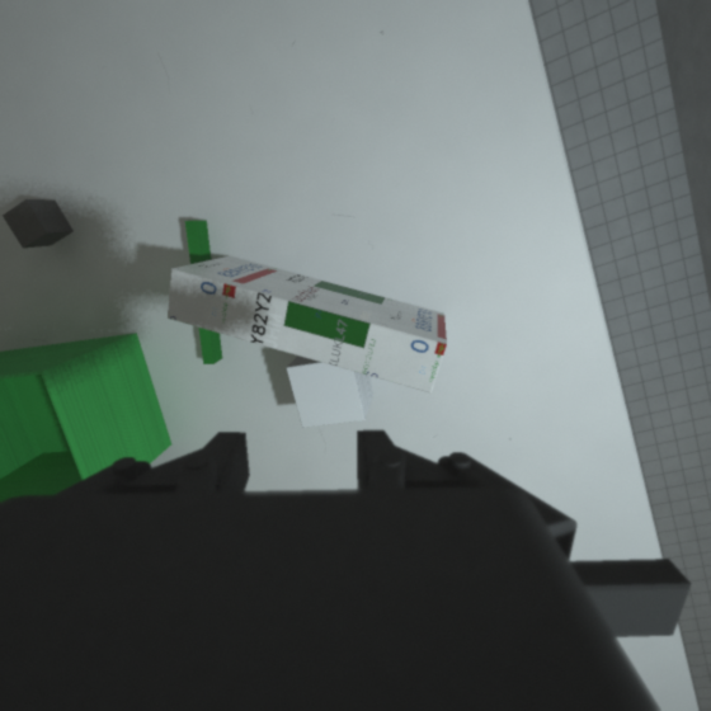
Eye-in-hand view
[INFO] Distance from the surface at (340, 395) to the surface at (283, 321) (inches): 2.7 inches
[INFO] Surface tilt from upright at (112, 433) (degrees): 0°
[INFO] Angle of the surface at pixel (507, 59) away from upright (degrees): 90°
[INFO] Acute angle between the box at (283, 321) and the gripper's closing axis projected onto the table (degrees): 13°
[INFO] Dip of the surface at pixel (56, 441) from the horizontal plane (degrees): 0°
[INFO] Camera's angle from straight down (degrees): 21°
